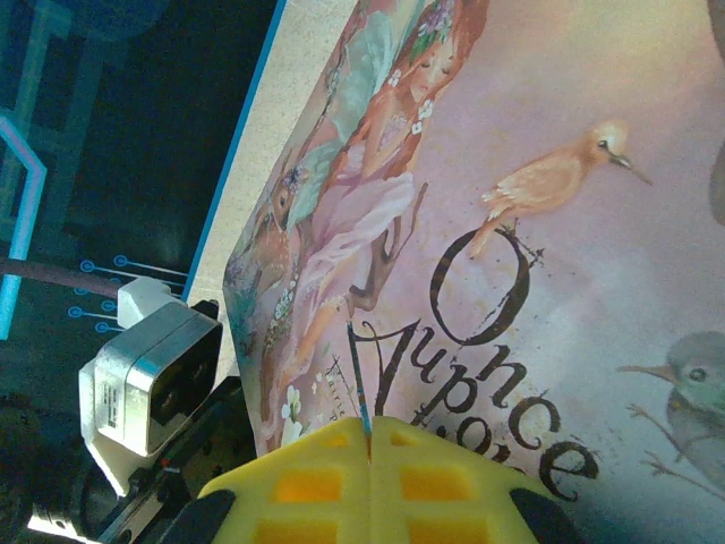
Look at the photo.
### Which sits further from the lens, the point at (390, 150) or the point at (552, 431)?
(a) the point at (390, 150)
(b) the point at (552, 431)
a

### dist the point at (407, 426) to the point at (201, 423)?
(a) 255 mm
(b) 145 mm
b

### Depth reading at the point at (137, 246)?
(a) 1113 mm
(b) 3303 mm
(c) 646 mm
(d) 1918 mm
c

